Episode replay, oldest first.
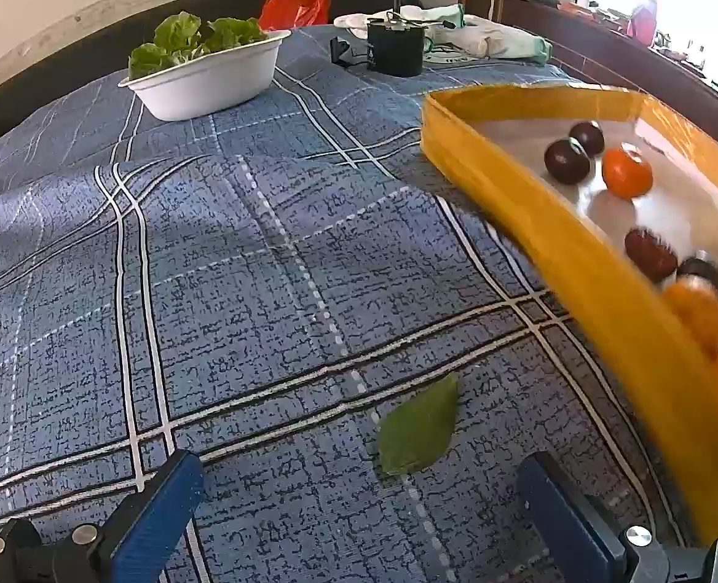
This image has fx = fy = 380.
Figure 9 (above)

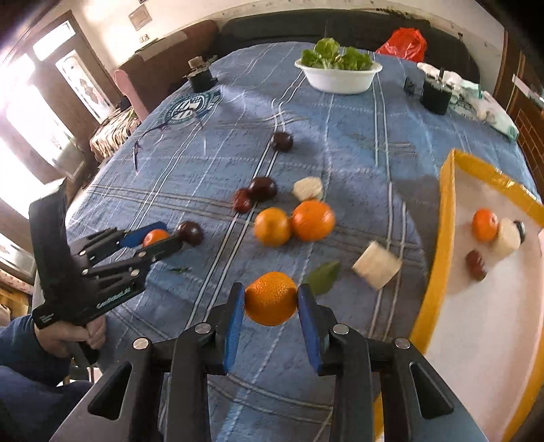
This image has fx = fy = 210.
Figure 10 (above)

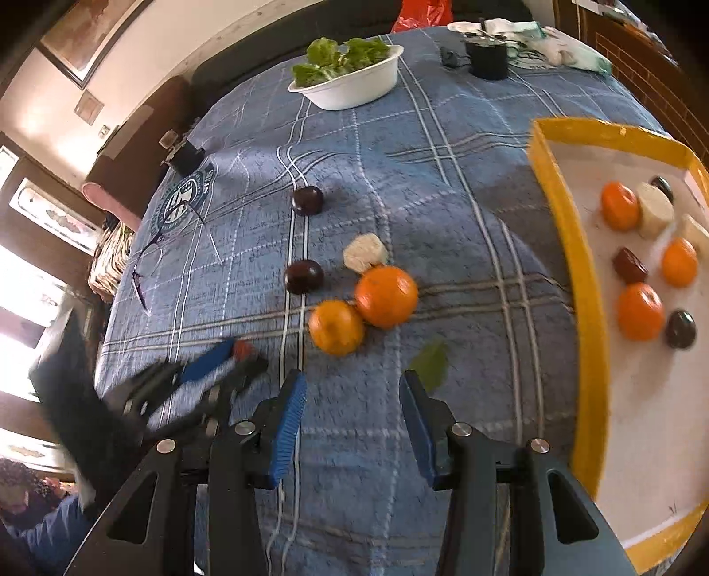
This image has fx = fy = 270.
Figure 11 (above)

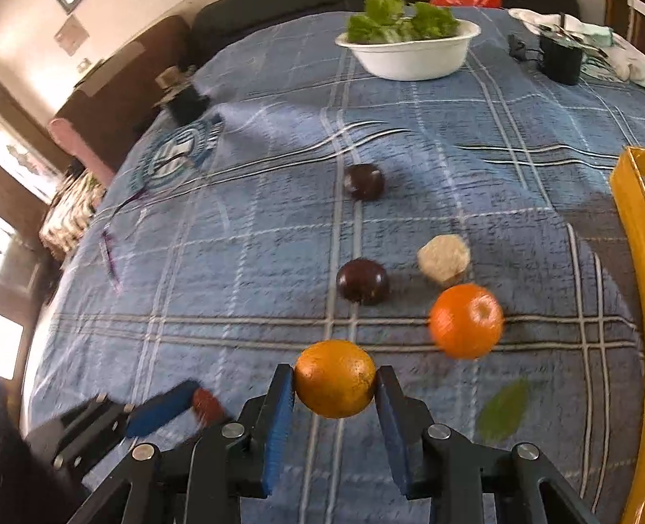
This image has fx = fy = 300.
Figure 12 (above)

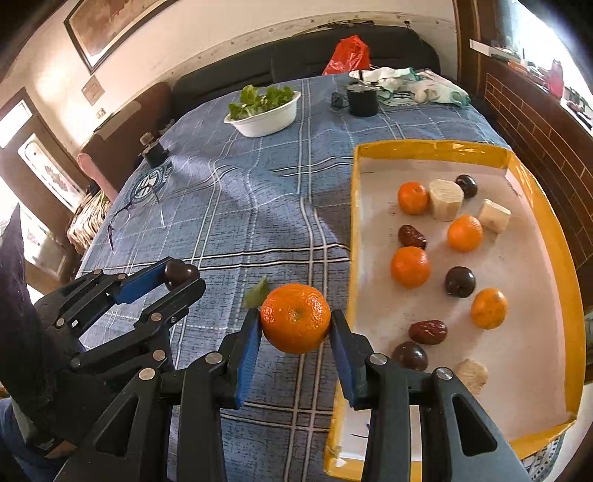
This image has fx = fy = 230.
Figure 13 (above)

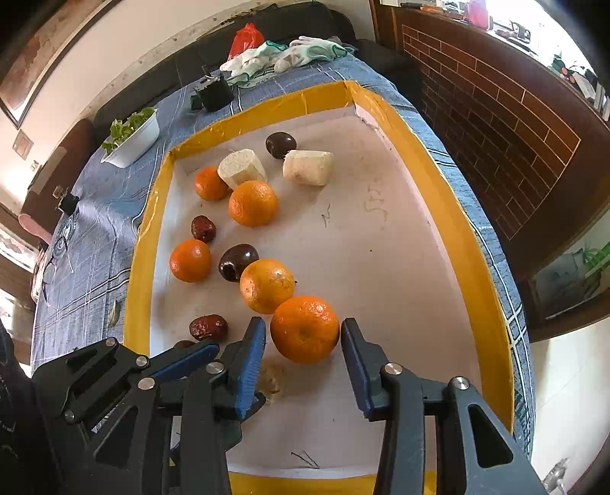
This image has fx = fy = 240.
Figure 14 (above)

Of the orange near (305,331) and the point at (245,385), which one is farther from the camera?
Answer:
The orange near (305,331)
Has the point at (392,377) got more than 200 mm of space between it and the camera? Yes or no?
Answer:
No
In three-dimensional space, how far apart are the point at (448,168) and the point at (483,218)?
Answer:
58 mm
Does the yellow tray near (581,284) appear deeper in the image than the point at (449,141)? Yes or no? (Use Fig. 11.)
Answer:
No
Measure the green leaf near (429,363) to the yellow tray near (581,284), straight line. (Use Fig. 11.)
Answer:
104 mm
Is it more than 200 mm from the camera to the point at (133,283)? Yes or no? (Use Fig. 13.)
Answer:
No
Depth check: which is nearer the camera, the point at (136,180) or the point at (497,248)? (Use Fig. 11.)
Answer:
The point at (497,248)
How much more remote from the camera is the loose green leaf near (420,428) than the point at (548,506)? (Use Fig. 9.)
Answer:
37 mm
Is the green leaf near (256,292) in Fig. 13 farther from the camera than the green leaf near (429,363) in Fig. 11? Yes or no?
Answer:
Yes
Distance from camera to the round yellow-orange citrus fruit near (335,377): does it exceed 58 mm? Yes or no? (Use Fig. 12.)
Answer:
Yes
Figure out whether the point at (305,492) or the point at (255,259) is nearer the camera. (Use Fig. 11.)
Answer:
The point at (305,492)
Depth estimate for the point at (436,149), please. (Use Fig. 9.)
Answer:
195 mm
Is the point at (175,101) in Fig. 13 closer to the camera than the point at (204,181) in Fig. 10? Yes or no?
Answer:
No
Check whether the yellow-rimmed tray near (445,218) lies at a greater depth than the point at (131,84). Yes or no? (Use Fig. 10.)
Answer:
No
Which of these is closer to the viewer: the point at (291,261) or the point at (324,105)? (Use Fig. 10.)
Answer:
The point at (291,261)
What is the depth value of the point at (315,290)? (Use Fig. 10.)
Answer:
170 mm
